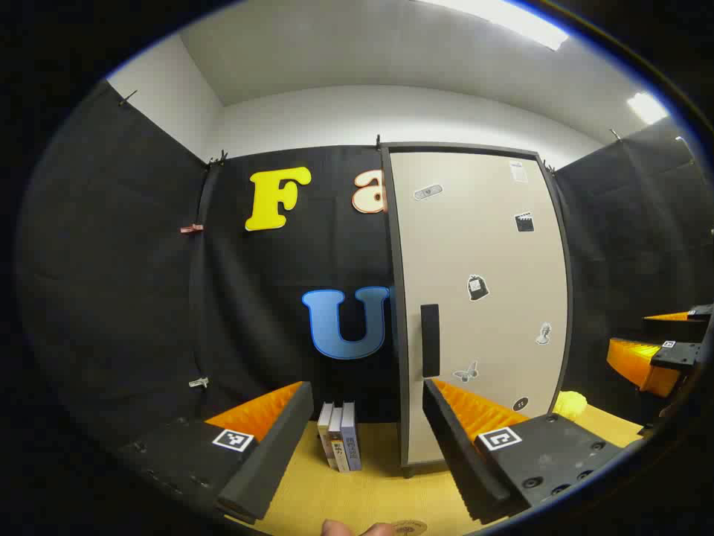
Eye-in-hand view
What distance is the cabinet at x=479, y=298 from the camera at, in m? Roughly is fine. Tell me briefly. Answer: Estimated at 0.38 m.
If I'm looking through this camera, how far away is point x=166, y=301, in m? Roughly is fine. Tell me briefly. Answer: Roughly 0.65 m.
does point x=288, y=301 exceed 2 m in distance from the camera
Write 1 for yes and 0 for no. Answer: 0
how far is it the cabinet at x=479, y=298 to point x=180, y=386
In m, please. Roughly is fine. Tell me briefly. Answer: That's roughly 1.00 m.
